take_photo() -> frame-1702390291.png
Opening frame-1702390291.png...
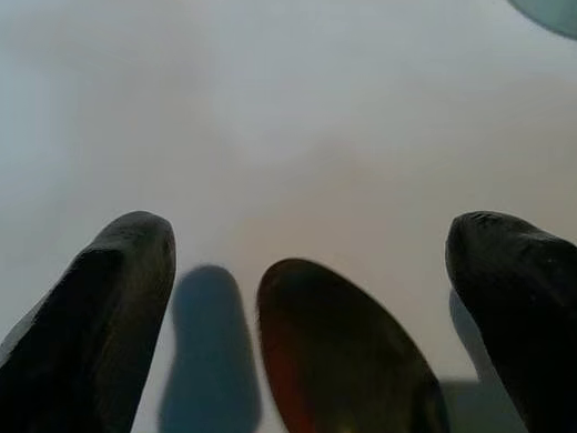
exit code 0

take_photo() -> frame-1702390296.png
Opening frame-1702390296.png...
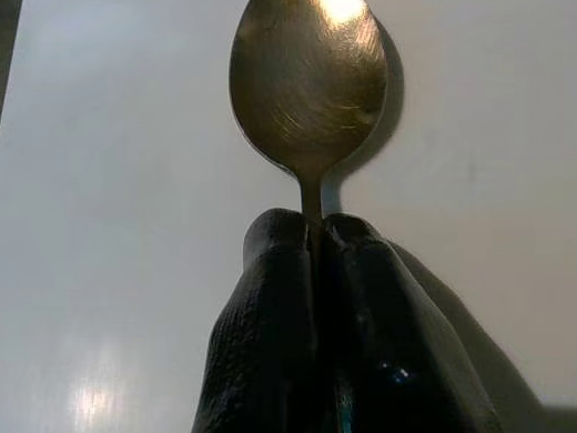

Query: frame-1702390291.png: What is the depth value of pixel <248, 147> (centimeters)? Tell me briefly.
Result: Estimated at 15.7 centimetres.
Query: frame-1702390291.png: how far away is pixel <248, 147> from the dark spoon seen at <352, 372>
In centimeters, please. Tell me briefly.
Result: Approximately 8.4 centimetres.
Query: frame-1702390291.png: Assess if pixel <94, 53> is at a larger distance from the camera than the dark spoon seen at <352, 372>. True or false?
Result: True
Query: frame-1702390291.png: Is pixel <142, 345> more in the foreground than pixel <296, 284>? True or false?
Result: True
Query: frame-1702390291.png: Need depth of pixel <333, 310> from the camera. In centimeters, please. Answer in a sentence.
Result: That's 11.4 centimetres.
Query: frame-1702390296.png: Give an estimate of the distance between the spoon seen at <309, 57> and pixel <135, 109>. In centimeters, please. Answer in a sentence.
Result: The distance is about 5.5 centimetres.
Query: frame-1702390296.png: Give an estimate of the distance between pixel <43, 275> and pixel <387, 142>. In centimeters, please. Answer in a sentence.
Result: I get 9.5 centimetres.
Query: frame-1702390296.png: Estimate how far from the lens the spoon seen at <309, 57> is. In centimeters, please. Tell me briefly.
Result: Roughly 11.6 centimetres.
